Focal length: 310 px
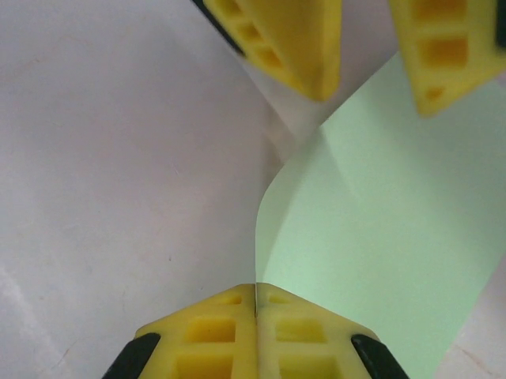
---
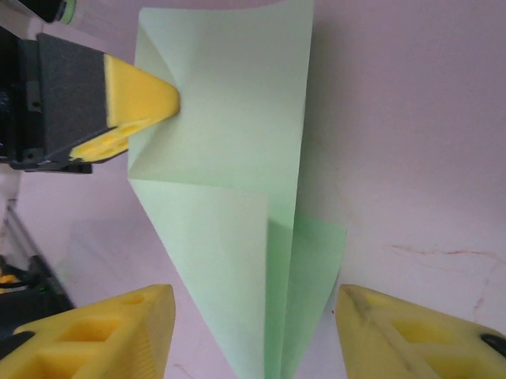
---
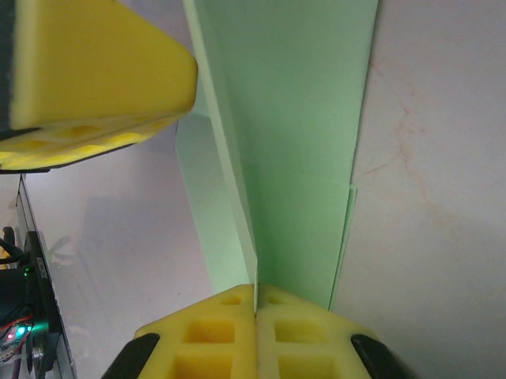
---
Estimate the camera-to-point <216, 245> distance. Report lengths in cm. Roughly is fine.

12 cm.

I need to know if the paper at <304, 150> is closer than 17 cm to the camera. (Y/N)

Y.

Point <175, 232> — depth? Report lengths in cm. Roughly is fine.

15 cm.

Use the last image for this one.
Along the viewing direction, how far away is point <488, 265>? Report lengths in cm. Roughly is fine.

6 cm.

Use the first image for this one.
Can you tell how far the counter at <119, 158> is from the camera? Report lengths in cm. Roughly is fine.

13 cm.

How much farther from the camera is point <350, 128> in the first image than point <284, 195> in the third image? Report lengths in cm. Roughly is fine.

5 cm.

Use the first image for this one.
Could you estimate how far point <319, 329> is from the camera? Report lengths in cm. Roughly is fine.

7 cm.

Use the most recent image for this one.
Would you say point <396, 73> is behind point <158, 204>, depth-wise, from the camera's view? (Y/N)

N.

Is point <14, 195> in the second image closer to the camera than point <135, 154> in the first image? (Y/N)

N.

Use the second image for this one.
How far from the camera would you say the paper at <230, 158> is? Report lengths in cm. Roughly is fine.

15 cm.

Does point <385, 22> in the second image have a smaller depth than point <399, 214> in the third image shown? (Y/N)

N.

